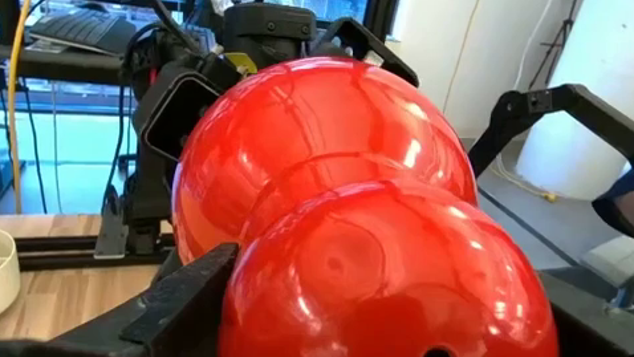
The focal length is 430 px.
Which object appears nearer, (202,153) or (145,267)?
(202,153)

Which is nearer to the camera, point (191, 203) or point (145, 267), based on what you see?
point (191, 203)

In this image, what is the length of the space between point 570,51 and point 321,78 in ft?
11.544

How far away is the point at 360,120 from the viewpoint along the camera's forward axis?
124 mm

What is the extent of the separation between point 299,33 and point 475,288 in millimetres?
249

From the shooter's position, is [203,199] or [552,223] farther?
[552,223]

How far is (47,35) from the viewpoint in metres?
0.930

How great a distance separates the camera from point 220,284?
8.6cm

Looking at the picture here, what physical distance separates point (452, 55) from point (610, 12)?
3.227 feet

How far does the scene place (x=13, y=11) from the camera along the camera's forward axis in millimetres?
889

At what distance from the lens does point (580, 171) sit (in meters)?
3.145

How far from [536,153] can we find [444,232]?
365.6 centimetres

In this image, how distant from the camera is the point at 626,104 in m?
2.844

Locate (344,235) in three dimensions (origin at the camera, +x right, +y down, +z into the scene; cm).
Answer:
(0.4, 1.0, 7.2)

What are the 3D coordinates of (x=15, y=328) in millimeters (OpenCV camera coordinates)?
(-434, 216, 592)

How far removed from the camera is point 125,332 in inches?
2.40

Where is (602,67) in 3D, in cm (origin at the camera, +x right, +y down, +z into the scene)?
(185.2, -72.2, 284.1)

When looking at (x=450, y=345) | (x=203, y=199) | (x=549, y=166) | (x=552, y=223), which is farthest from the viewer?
(x=549, y=166)

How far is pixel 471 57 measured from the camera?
3332mm

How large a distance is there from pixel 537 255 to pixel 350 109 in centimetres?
264.8

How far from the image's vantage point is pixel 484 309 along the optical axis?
0.212ft

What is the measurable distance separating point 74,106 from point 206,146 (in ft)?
10.010

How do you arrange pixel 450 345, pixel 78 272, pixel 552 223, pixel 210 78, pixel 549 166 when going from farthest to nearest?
pixel 549 166 → pixel 552 223 → pixel 78 272 → pixel 210 78 → pixel 450 345
